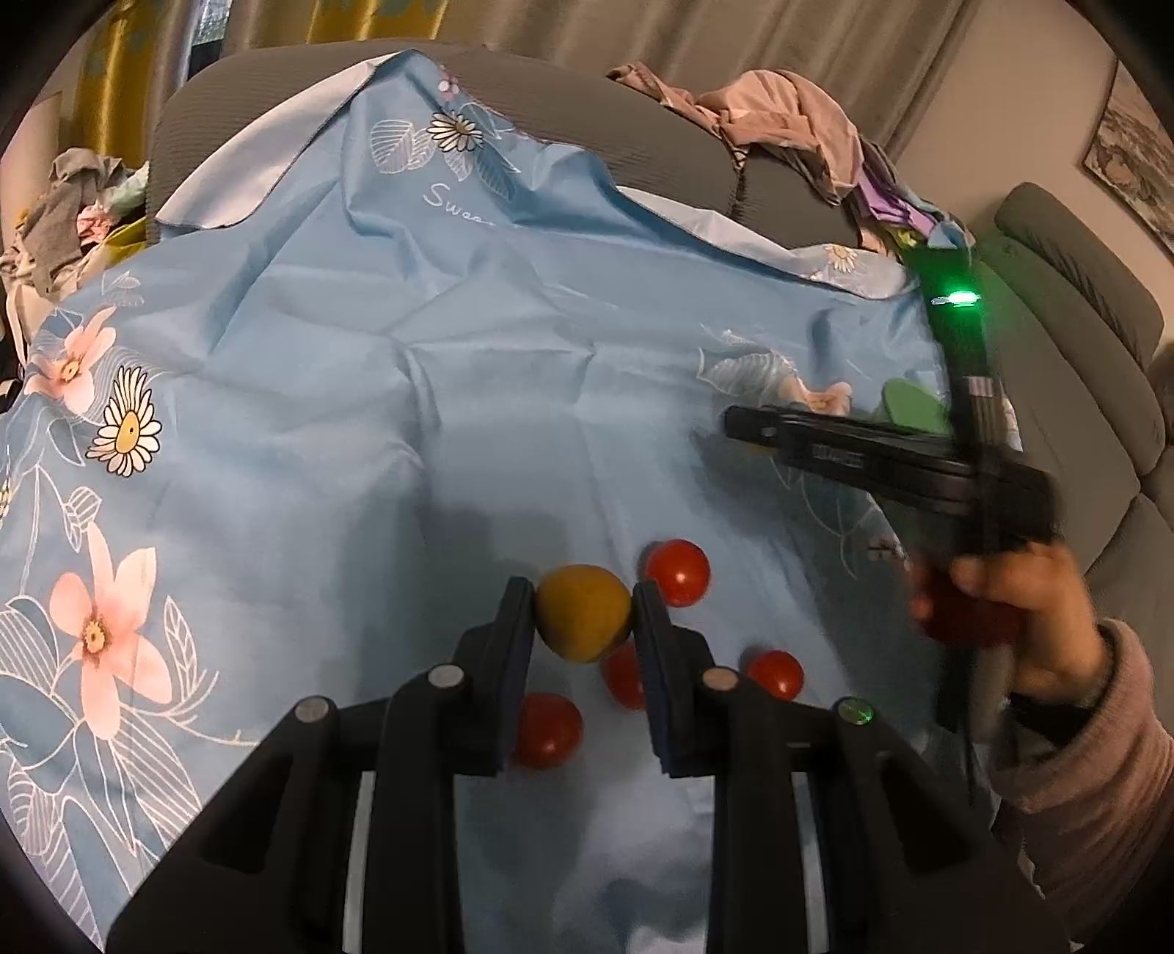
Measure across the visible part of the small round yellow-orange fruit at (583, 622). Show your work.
Actual size ≈ 2.6 cm
Edge pixels: (583, 564), (583, 663)
Size in the image = 663 - 564 = 99 px
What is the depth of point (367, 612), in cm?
15.0
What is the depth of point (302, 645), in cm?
13.7
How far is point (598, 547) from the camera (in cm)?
21.5
